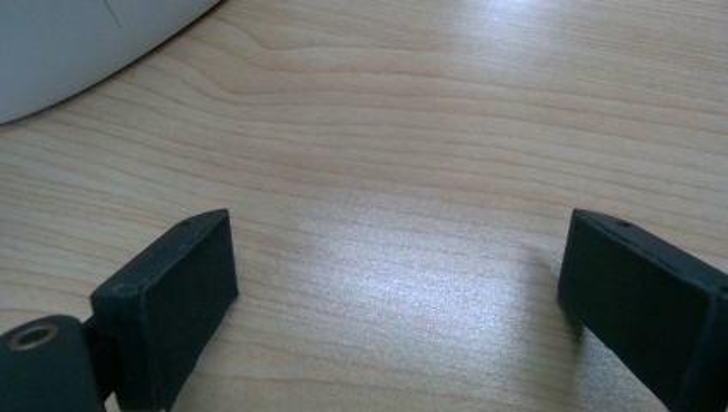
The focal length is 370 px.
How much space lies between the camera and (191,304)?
0.070 m

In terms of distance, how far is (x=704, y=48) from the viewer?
0.141 m

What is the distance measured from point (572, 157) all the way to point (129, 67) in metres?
0.159

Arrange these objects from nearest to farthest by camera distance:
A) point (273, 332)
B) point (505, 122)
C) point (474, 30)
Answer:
point (273, 332) < point (505, 122) < point (474, 30)

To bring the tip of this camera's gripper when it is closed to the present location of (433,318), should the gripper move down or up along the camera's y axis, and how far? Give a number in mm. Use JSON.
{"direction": "down", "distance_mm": 20}

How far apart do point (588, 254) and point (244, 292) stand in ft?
0.270

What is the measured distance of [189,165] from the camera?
0.117 meters

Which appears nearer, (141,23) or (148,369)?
(148,369)

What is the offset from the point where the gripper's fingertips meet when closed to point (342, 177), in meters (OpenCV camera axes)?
(-0.015, -0.017, 0.003)

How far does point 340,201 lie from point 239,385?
55mm

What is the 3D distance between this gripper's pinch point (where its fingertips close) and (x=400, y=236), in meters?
0.007

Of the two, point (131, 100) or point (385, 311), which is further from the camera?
point (131, 100)

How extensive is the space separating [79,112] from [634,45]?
205mm

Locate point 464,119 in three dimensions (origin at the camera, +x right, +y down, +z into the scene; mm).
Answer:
(34, -30, 126)

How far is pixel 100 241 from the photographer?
10.6cm

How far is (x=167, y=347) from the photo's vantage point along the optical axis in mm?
64

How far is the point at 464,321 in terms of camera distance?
0.095 meters

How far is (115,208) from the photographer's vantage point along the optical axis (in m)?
0.111

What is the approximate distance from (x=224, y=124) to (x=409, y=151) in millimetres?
63

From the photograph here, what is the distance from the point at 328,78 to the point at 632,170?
0.344 feet

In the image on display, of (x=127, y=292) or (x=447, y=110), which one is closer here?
(x=127, y=292)

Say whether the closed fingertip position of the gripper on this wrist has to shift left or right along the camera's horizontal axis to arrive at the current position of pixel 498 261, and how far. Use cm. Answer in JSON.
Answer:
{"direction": "right", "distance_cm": 2.9}

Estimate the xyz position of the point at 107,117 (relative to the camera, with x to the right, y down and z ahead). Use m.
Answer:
(-0.087, -0.031, 0.127)

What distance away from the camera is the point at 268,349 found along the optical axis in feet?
0.303

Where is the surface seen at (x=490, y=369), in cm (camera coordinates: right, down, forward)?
(3.1, 4.0, 9.0)

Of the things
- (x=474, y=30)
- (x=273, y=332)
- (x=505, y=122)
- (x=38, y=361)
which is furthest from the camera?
(x=474, y=30)

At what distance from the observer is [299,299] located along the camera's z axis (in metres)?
0.098
